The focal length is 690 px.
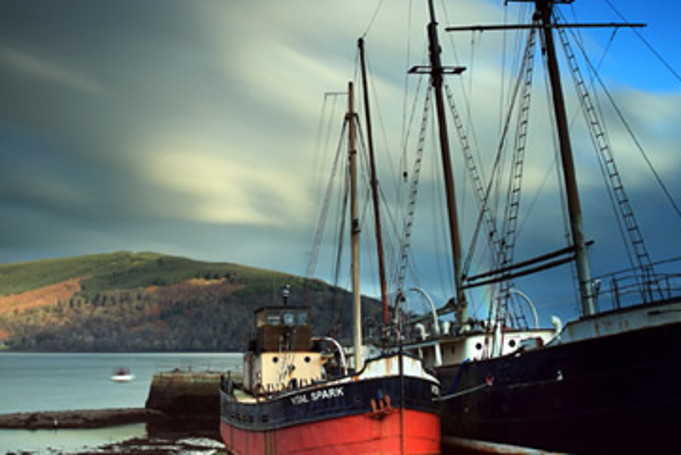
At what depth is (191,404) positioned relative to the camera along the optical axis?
54167mm

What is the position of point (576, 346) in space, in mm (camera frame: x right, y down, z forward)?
(5758, 2940, 17898)

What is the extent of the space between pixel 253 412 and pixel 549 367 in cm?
894

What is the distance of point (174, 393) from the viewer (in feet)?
180

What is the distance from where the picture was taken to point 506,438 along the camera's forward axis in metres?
20.4

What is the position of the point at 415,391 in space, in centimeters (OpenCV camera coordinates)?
(181, 411, 1777)

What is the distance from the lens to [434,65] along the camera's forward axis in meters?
32.5

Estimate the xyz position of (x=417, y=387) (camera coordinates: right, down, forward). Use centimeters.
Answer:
(186, 403, 1782)

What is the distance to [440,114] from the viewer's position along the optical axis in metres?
32.8

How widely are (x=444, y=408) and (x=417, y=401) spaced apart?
20.8 ft

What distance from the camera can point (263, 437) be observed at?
21196 millimetres

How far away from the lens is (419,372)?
714 inches

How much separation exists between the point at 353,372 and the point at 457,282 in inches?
421

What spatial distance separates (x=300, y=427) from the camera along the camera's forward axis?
1902 cm

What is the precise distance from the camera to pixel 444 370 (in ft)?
80.1
